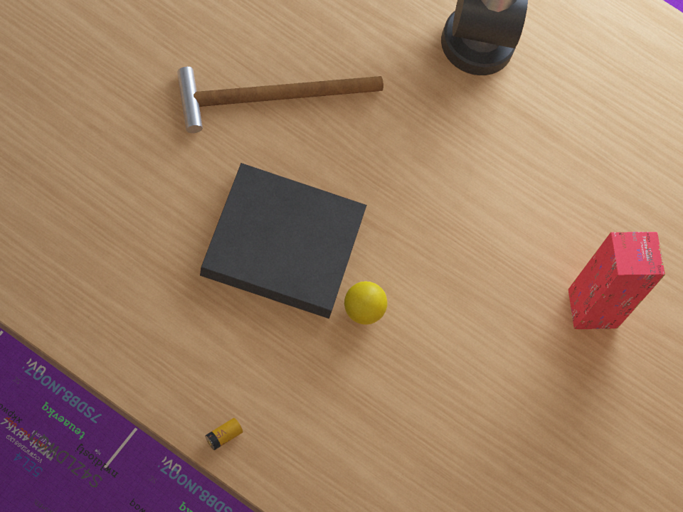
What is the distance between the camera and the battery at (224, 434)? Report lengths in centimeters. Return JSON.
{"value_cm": 202}

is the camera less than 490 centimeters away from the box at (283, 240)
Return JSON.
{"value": true}

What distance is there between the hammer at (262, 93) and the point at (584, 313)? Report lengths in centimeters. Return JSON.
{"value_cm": 63}

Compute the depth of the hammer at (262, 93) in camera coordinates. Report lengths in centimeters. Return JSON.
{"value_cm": 227}

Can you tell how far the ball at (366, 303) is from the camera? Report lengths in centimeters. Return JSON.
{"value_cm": 210}

